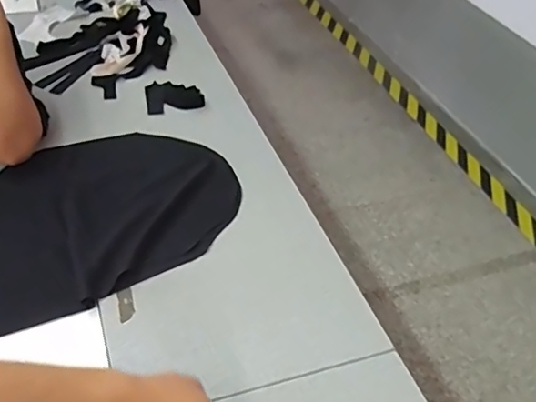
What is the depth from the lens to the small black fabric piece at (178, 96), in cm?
121.1
